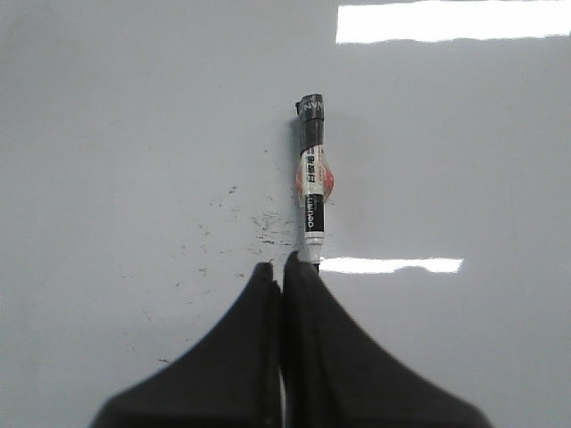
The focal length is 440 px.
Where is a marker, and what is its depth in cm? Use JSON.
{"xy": [314, 177], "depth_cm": 32.5}
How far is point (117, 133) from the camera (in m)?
0.359
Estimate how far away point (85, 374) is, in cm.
31.9
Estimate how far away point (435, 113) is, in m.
0.363
